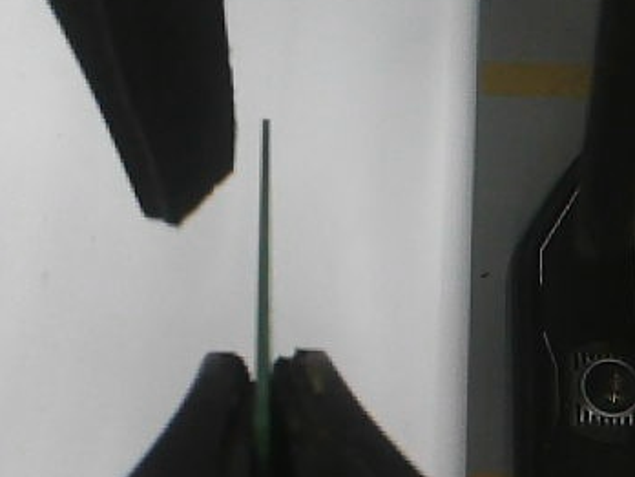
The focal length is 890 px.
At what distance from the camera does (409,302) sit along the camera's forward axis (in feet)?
0.869

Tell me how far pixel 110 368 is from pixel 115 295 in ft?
0.074

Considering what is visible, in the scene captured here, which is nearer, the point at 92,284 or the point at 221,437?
the point at 221,437

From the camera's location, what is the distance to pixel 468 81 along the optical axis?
0.280 metres

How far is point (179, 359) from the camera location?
0.269 meters

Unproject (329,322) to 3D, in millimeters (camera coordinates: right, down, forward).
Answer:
(3, 25, 266)

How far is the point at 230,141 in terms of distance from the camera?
0.457ft

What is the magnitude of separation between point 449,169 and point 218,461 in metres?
0.194

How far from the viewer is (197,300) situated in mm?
272

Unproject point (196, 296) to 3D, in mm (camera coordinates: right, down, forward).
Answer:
(-37, 18, 273)

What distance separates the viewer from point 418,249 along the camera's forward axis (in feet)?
0.880

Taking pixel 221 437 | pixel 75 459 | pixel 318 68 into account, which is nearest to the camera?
pixel 221 437

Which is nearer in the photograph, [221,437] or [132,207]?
[221,437]

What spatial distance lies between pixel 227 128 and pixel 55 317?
0.525 ft

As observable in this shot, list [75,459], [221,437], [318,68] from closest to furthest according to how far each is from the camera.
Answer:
[221,437] → [75,459] → [318,68]

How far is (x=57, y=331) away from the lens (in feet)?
0.902

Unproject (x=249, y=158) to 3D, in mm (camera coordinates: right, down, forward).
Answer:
(-22, -25, 282)

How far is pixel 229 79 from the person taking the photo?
5.35 inches

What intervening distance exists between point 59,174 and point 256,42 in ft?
0.254

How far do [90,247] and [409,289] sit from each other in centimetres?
10.1

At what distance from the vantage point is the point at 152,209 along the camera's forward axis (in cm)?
12.8

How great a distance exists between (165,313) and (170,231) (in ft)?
0.085

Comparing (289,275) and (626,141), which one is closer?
(626,141)
